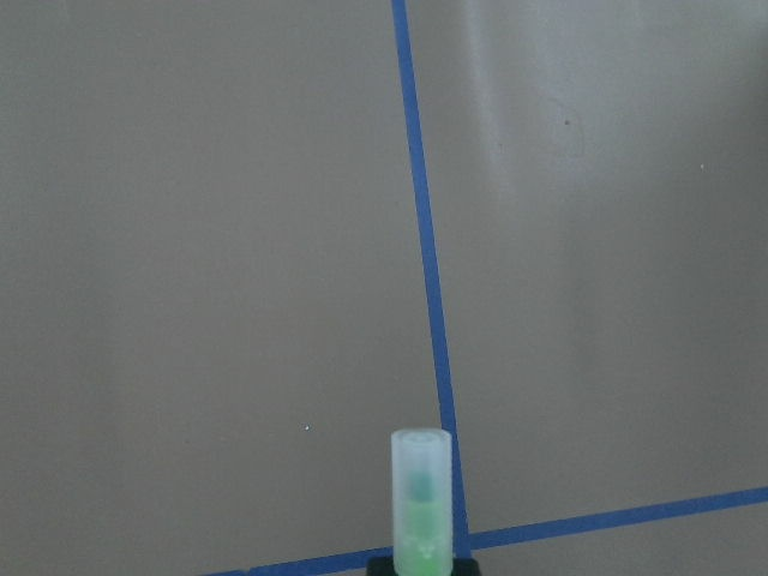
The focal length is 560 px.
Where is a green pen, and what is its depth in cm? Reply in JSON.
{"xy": [423, 515], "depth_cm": 14.6}
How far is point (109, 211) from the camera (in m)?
0.359
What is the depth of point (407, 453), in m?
0.149
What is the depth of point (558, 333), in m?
0.392
